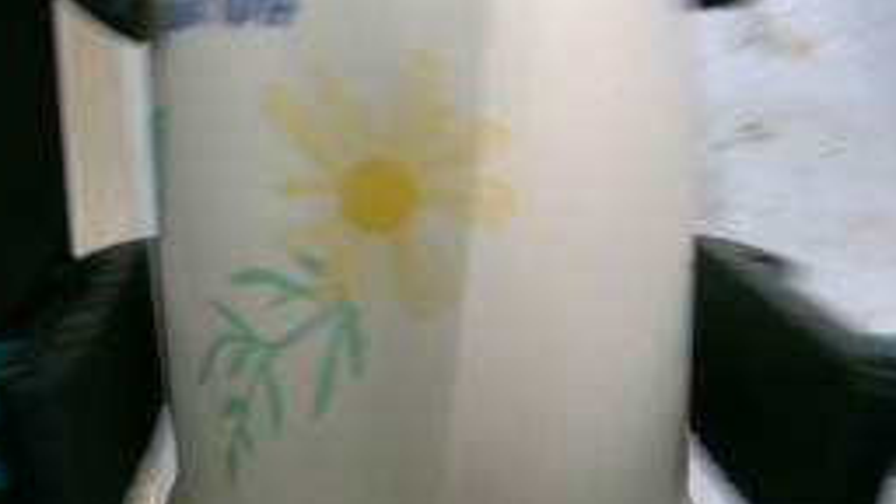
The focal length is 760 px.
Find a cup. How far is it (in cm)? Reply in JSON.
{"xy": [421, 313], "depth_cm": 7.8}
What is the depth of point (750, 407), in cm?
9.0
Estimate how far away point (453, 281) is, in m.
0.08
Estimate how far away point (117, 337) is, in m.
0.09
